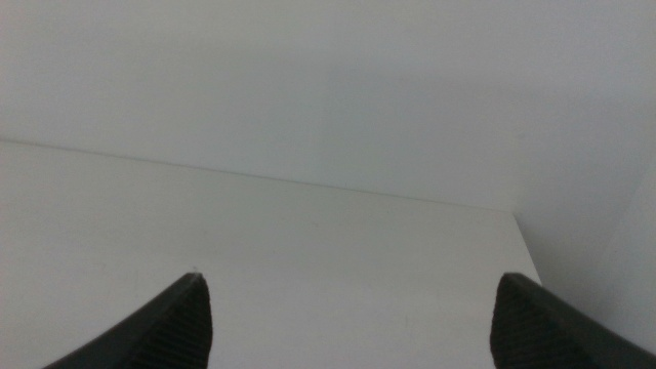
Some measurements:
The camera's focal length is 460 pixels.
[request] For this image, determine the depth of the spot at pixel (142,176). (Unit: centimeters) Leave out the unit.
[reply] 61.2
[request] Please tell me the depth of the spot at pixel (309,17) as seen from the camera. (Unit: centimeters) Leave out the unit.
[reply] 52.7
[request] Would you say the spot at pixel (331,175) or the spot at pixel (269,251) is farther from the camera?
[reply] spot at pixel (331,175)
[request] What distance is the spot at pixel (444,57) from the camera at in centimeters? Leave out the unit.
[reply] 53.9
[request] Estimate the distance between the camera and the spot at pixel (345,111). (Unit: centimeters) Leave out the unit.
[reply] 58.2
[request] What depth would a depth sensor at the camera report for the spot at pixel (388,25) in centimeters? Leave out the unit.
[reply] 52.5
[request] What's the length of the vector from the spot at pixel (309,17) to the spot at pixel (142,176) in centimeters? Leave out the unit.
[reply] 29.7
